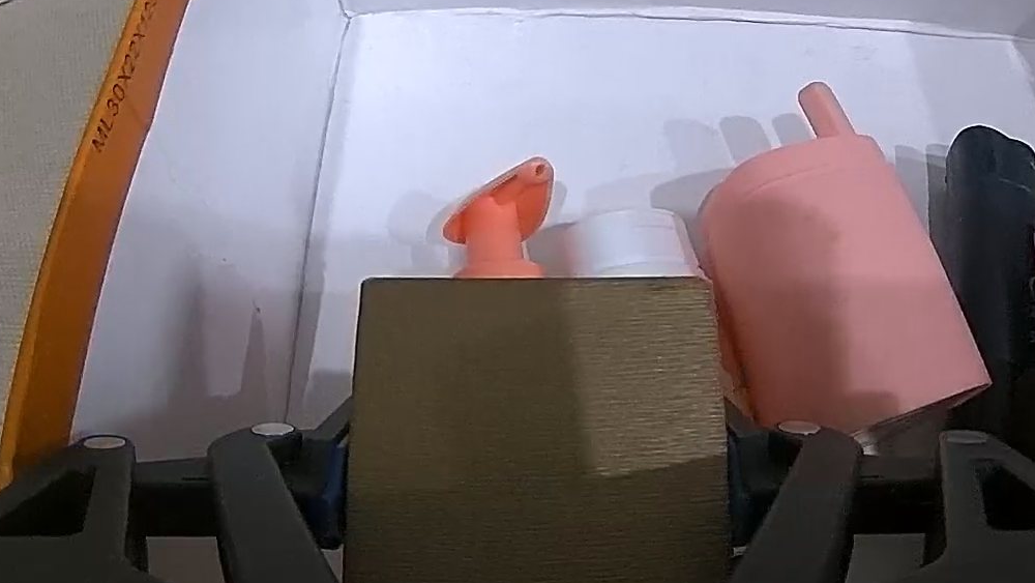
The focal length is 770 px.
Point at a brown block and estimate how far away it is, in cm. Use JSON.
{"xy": [532, 423], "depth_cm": 10.9}
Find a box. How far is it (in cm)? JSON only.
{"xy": [201, 6], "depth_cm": 14.6}
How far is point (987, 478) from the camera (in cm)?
8.2
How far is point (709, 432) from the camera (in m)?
0.108
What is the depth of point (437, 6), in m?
0.261
